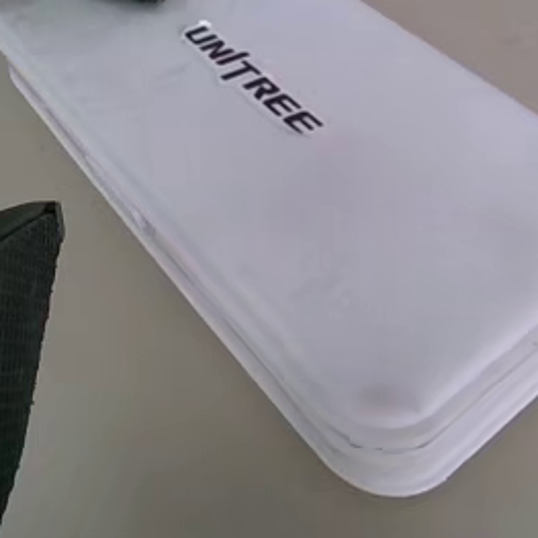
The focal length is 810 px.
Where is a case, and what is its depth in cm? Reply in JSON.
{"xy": [373, 223], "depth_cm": 18.1}
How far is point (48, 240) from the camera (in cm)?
9.8
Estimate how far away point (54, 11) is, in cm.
26.3
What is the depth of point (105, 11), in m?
0.26
